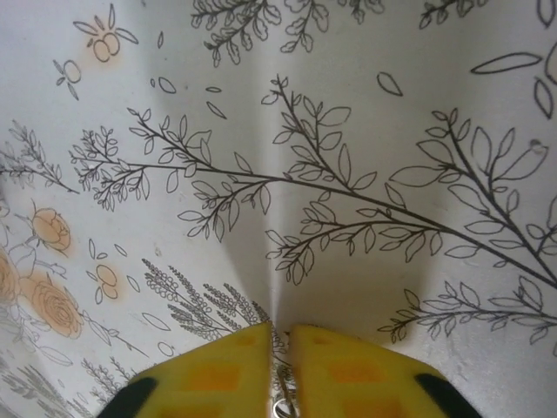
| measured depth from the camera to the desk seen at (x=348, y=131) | 67 millimetres |
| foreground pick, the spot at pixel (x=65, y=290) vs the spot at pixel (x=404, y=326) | the spot at pixel (x=404, y=326) |
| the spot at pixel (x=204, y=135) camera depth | 80 millimetres |
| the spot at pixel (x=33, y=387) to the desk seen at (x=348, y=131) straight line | 205 millimetres |
